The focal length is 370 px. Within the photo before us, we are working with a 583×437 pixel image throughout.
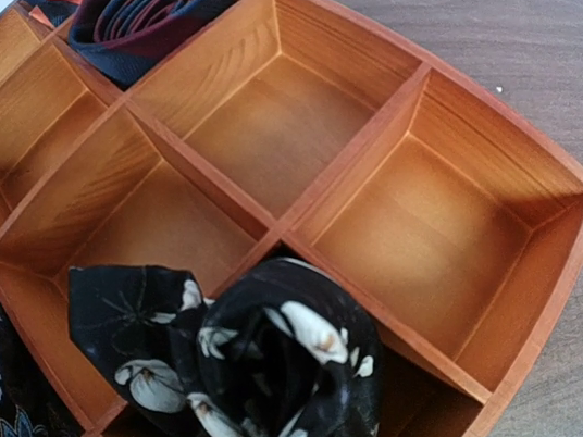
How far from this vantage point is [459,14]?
0.199 m

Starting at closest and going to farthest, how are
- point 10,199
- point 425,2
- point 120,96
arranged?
point 120,96 < point 10,199 < point 425,2

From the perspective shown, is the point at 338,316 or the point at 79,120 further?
the point at 79,120

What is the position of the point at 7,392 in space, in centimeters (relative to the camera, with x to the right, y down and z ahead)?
(-9.2, 5.7, 8.5)

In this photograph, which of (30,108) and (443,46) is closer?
(30,108)

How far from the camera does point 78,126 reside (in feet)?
0.598

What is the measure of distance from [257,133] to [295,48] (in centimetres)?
5.1

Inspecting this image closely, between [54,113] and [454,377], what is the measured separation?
235 millimetres

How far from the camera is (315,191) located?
11.1cm

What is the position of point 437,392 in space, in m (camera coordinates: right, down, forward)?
(0.057, 0.067, 0.123)

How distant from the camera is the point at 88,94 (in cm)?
18.9

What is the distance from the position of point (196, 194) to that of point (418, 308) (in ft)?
0.353

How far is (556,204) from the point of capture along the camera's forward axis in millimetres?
121

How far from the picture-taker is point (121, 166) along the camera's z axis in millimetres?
147

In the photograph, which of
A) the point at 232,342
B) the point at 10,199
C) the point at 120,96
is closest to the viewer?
the point at 232,342

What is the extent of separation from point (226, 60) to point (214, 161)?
0.048 metres

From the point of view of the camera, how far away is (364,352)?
78 millimetres

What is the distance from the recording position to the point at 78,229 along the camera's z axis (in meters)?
0.149

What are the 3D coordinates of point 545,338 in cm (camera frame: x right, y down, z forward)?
(7.9, 3.7, 9.1)

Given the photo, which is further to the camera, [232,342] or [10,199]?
[10,199]

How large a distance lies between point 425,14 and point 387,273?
0.555ft

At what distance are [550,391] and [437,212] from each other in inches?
3.99

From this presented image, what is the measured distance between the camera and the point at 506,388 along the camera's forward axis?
3.41 inches
